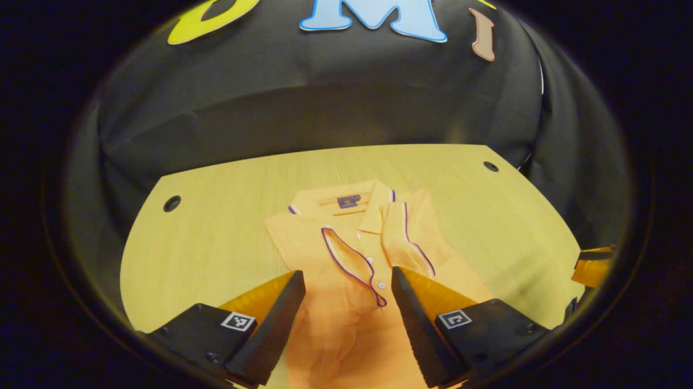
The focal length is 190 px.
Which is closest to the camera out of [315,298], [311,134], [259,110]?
[315,298]

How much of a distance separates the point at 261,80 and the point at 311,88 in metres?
0.135

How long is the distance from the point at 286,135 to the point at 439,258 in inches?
18.74

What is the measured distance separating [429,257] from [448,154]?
0.430 meters

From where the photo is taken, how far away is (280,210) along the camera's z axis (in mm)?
334

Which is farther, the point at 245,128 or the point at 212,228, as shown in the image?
the point at 245,128

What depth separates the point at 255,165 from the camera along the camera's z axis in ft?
1.501

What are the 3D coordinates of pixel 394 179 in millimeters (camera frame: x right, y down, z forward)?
(106, -37, 406)

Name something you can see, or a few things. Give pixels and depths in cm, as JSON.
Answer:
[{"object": "wooden table", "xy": [206, 243], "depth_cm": 26.0}, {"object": "black cloth wall", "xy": [324, 108], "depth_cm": 43.7}, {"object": "orange polo shirt", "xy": [347, 331], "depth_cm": 15.5}]

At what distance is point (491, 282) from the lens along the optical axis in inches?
7.62

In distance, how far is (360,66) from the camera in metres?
0.370

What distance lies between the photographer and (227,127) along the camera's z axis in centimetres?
40.7

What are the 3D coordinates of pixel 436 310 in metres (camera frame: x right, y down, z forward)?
(0.049, 0.071, 0.075)

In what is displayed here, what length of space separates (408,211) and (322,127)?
1.121 ft

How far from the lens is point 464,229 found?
0.943 feet

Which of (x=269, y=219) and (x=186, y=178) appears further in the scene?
(x=186, y=178)

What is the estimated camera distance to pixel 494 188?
0.384 metres

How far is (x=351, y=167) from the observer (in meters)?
0.448
